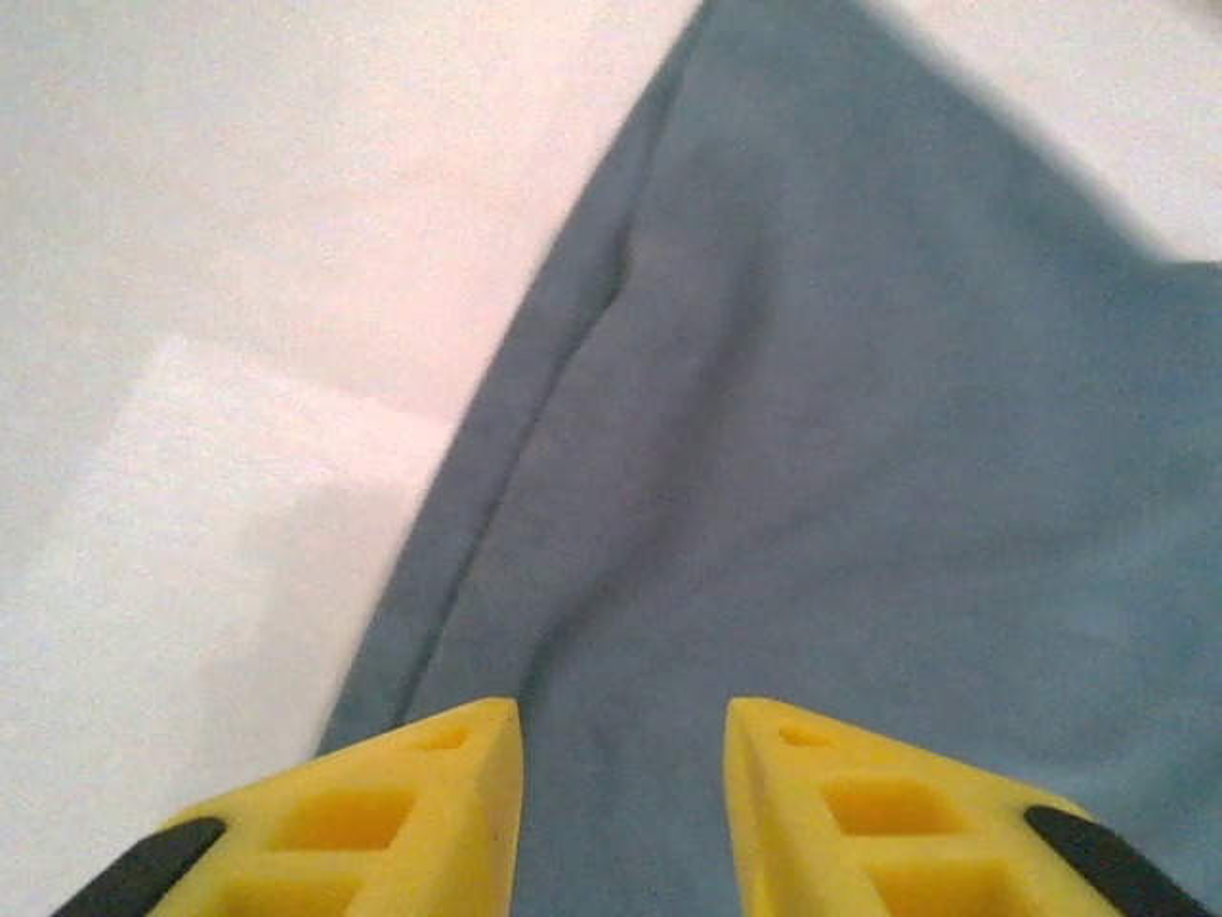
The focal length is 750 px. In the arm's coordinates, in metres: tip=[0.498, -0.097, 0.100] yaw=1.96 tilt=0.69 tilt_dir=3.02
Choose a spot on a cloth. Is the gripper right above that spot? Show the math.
Cloth: at (862, 438)
Spot straight below the gripper: (492, 665)
Error right in the image ≈ 0.099 m
Error up in the image ≈ 0.054 m
Image right, in the arm's axes = (cos(yaw), sin(yaw)) = (cos(1.96), sin(1.96)) = (-0.379, 0.925)
Image up, in the arm's axes = (-sin(yaw), cos(yaw)) = (-0.925, -0.379)
Move = error right × image right + error up × image up = 0.099 × (-0.379, 0.925) + 0.054 × (-0.925, -0.379) = (-0.087, 0.071) m
Goal = tip + move = (0.498, -0.097) + (-0.087, 0.071) = (0.411, -0.026) m
Distance to move = √((-0.087)² + 0.071²) = 0.112 m
Lined up (within 0.02 m)? 0.112 ≥ 0.02, so no
